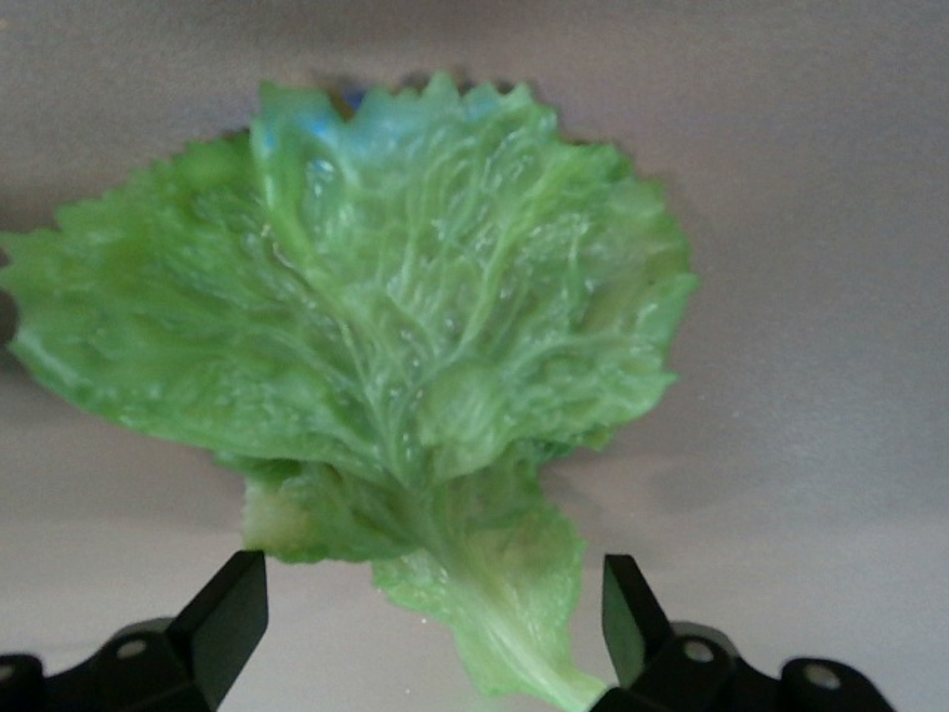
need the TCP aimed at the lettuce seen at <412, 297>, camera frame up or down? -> Up.
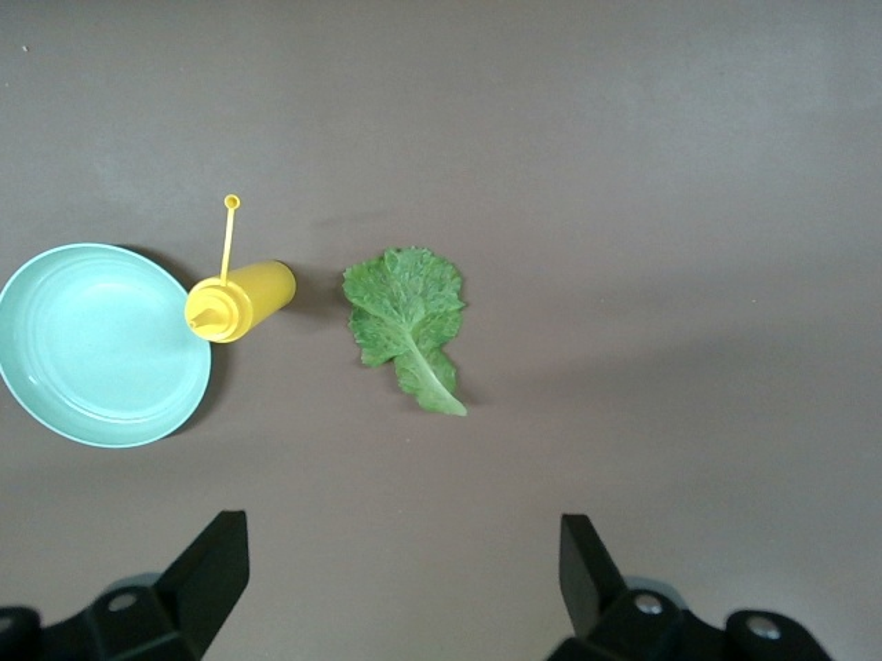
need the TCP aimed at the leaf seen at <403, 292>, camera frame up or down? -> Up.
